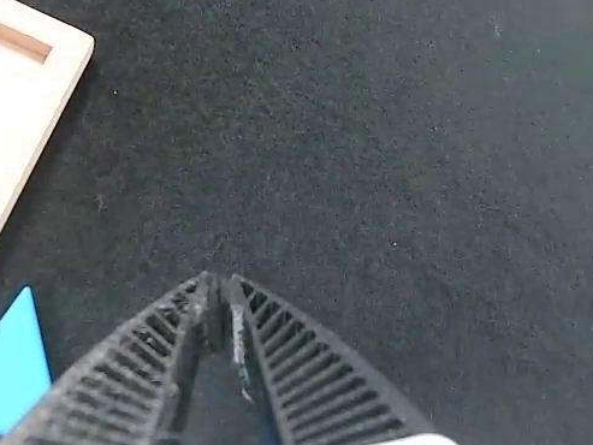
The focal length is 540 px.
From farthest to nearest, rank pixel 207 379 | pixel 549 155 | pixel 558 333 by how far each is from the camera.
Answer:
pixel 549 155 > pixel 558 333 > pixel 207 379

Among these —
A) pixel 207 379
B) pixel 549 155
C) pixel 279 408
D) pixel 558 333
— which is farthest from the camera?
pixel 549 155

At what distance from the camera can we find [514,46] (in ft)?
0.91

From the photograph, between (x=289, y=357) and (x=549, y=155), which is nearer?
(x=289, y=357)

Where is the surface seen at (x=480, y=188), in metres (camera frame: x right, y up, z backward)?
(0.077, 0.014, -0.235)

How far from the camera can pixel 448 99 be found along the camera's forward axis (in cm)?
24.6

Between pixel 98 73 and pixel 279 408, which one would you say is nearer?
pixel 279 408

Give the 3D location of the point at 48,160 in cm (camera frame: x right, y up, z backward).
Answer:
(-7.7, 1.9, -16.6)

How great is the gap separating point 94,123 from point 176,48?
44 millimetres

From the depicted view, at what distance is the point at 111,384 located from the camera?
0.09 metres

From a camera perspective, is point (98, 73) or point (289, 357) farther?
point (98, 73)

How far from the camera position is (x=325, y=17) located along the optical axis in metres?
0.23

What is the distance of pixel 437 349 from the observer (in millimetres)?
200

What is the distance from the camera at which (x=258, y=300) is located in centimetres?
12.4

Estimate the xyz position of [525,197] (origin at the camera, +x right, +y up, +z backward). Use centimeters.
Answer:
(9.9, 1.1, -24.4)

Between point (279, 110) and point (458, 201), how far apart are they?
0.08 m

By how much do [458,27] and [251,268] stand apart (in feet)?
0.54

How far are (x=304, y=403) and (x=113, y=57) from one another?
0.14 metres

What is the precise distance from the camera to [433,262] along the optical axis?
21.2 cm

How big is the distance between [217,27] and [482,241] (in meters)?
0.14

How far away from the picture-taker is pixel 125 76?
0.19 m

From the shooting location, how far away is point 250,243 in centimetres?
18.4

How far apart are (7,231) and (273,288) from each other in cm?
8.3
